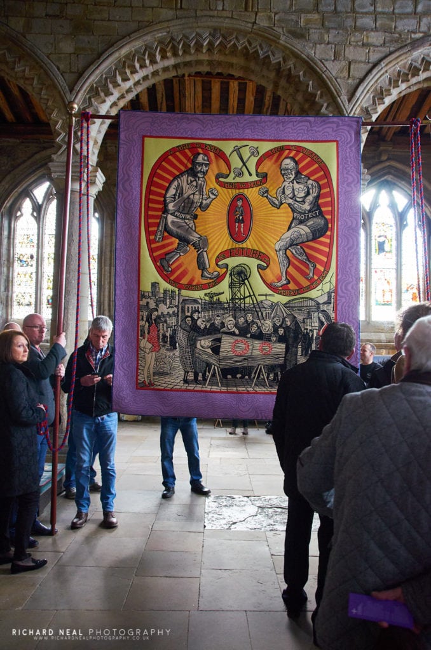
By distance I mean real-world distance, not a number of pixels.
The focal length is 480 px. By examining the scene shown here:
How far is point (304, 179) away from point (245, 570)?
8.16 feet

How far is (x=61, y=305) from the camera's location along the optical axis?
3375mm

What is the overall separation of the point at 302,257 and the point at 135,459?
387cm

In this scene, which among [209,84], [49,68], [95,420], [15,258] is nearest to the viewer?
[95,420]

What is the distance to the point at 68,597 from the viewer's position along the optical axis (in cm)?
258

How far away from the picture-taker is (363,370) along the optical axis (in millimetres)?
5801

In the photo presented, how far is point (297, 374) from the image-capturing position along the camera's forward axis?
99.7 inches

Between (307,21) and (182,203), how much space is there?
3.89 meters

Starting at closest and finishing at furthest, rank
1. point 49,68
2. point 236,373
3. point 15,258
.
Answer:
point 236,373, point 49,68, point 15,258

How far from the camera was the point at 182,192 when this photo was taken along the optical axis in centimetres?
311

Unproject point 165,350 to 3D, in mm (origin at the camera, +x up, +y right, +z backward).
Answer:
(-164, -319, -3086)

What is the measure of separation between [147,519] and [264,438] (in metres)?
4.15

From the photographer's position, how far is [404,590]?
1.29m

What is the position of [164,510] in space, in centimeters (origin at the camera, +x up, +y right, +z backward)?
(-155, -42, -403)

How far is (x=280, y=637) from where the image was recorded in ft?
7.48

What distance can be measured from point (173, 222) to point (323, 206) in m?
0.98

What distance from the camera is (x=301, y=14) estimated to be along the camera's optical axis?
18.3ft

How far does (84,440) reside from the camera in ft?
12.3

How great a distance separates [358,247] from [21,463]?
2.43 metres

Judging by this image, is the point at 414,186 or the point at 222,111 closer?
the point at 414,186

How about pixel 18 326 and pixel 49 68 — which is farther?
pixel 49 68

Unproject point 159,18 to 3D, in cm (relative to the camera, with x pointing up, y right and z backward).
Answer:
(355, -65, -558)

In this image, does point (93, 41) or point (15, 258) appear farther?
point (15, 258)
